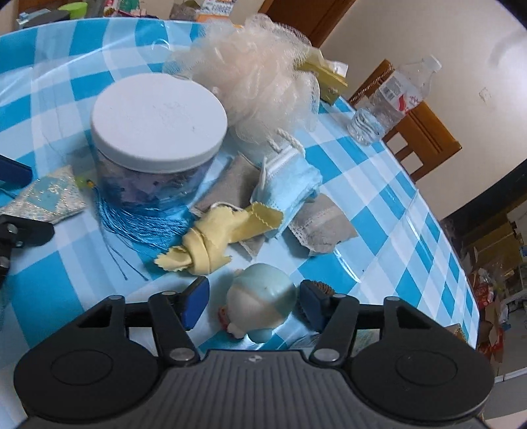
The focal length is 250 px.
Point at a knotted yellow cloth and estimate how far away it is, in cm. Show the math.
Pixel: (214, 241)
Opposite edges: (169, 271), (262, 204)
Apparent size = √((262 - 169)² + (271 - 204)²) = 115 px
Physical size ≈ 8.3 cm
Depth = focal length · physical size / apparent size = 250 · 8.3 / 115 = 18.0 cm
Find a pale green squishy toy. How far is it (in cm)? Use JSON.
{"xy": [263, 302], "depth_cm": 13.3}
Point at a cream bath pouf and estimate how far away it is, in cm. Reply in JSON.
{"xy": [260, 76], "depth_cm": 17.1}
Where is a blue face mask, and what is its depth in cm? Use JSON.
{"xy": [290, 185], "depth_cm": 19.5}
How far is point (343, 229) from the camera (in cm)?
24.1
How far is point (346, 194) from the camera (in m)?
0.309
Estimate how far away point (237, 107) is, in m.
0.182
